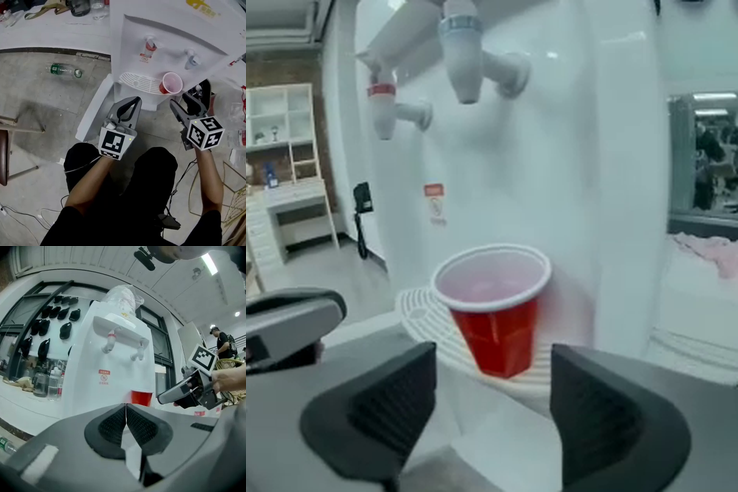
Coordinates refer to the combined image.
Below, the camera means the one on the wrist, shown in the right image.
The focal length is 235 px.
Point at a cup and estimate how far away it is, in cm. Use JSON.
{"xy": [497, 310], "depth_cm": 11.7}
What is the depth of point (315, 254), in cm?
213.5
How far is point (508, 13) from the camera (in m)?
0.128
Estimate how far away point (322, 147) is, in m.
2.348
